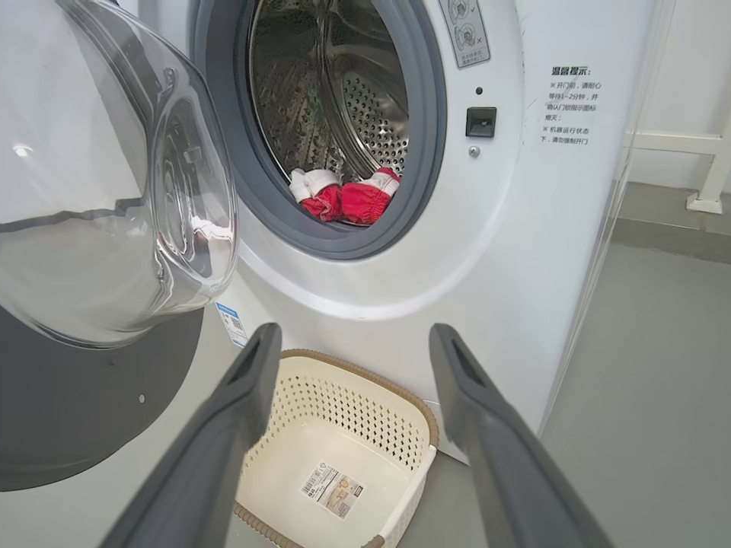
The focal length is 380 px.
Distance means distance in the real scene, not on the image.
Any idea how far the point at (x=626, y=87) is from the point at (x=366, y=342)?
14.7 inches
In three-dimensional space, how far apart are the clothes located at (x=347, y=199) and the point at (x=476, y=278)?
9.0 inches
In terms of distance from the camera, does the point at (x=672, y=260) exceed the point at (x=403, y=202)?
yes
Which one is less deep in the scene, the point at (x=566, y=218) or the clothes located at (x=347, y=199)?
the point at (x=566, y=218)
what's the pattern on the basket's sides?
rows of small holes
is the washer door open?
Yes, the door is swung open.
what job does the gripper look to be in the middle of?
It looks to be moving laundry between the washing machine and the basket.
